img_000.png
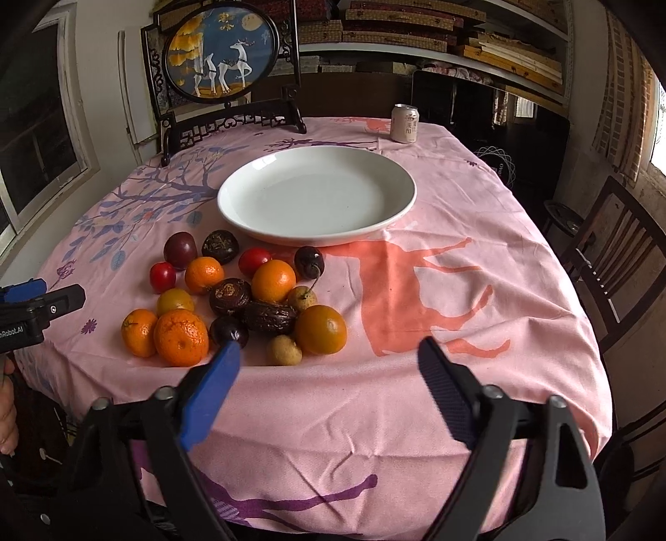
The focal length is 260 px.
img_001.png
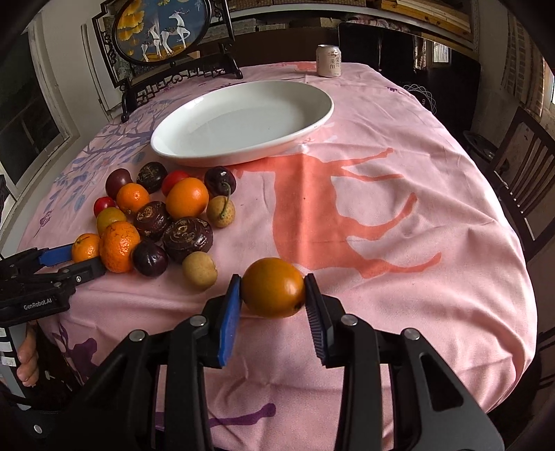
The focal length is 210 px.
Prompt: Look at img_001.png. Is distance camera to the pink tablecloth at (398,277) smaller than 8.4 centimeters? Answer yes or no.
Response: no

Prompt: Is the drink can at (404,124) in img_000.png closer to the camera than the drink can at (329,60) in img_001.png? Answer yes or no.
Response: no

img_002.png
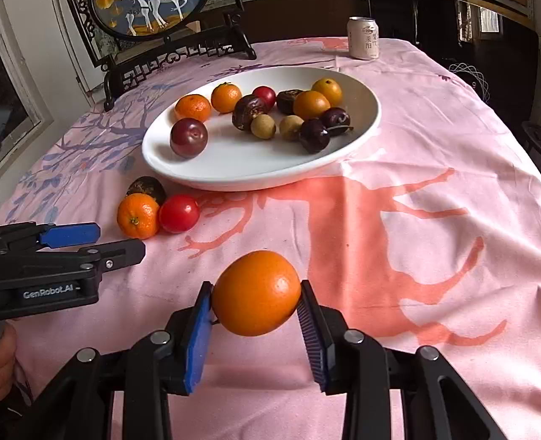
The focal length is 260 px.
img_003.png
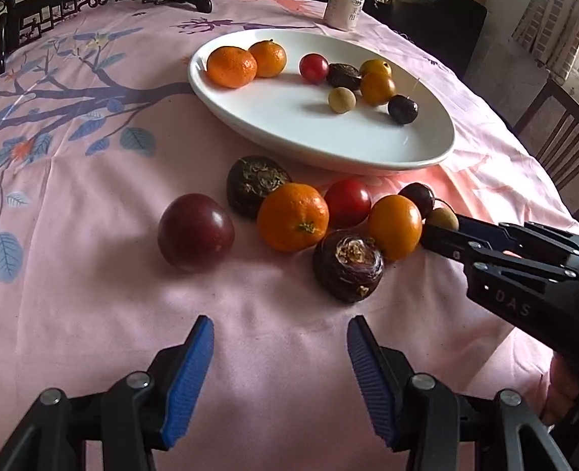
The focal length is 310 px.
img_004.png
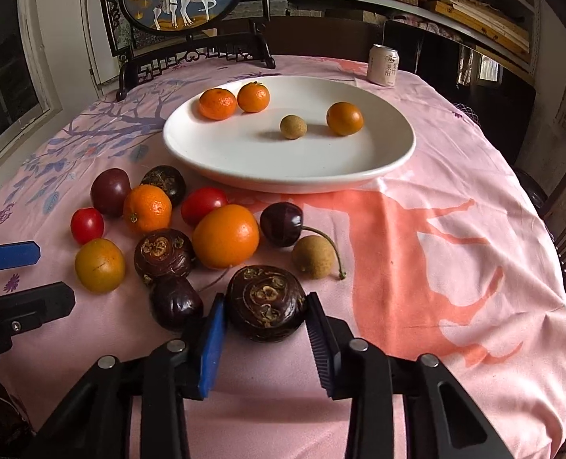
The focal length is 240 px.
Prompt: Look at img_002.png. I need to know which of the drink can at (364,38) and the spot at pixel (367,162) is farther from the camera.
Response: drink can at (364,38)

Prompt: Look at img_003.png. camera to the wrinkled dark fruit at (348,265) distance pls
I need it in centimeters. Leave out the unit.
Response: 15.9

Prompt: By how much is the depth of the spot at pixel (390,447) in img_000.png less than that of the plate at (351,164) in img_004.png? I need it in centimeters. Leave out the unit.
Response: 7.8

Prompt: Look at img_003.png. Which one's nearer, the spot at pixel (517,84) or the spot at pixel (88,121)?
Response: spot at pixel (88,121)

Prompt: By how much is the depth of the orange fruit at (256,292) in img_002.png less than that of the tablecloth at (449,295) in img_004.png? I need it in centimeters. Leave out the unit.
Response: 2.9

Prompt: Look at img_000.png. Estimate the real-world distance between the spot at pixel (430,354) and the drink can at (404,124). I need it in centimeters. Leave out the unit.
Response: 56.0

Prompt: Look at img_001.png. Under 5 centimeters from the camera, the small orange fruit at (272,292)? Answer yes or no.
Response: no

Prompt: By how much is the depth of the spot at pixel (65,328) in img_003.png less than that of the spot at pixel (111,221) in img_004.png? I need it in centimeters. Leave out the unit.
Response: 4.9

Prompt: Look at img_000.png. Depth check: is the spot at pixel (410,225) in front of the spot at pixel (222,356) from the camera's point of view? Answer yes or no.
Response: no

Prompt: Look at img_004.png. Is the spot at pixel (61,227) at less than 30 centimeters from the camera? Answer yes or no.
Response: yes

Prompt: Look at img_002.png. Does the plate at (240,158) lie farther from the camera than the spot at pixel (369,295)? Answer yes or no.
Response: yes

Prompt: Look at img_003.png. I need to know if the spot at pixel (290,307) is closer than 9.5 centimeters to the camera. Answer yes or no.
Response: no

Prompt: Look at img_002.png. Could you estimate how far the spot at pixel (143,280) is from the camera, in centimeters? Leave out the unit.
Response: 17.3

